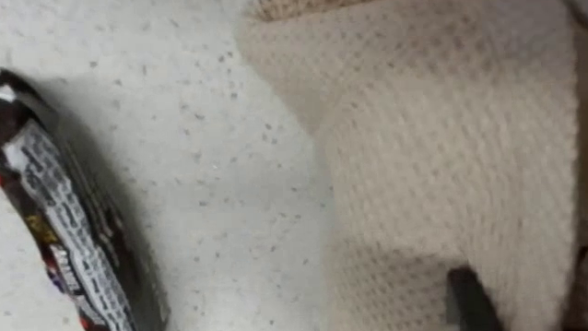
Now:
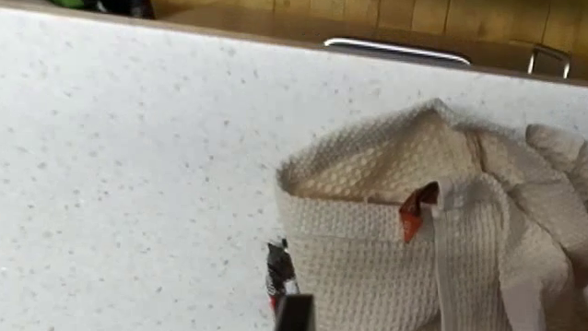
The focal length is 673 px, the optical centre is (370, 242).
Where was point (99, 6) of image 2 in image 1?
out of view
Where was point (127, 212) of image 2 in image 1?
out of view
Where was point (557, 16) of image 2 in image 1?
out of view
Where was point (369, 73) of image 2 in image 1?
out of view
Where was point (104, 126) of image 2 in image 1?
out of view
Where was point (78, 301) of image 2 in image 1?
out of view
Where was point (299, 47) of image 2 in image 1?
out of view
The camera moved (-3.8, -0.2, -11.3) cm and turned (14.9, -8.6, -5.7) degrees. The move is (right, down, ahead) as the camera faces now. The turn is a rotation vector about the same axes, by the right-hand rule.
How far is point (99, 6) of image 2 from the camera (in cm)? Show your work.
Same point in image 1: out of view, so can't triangulate
Depth by eye ≈ 72.6 cm
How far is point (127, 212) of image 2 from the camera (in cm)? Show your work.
Same point in image 1: out of view, so can't triangulate
Depth by eye ≈ 34.7 cm
